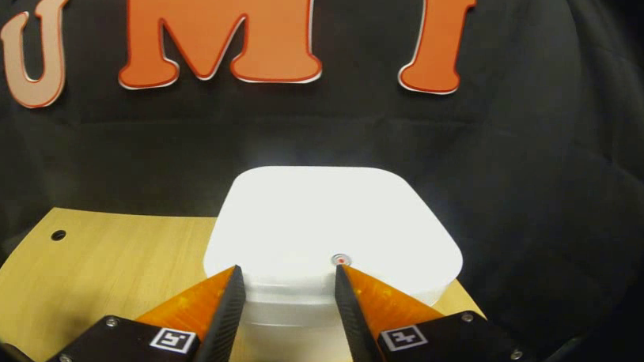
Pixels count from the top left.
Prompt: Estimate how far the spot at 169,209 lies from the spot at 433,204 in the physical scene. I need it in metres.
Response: Just about 0.717 m.

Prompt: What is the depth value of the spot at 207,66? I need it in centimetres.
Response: The spot at 207,66 sits about 32.5 cm away.

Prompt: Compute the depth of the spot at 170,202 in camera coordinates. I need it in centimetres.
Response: Approximately 53.8 cm.

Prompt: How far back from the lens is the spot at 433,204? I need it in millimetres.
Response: Roughly 686 mm from the viewpoint.

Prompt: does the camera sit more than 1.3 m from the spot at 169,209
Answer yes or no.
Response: No.

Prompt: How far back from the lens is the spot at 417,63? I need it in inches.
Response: Around 15.5 in.

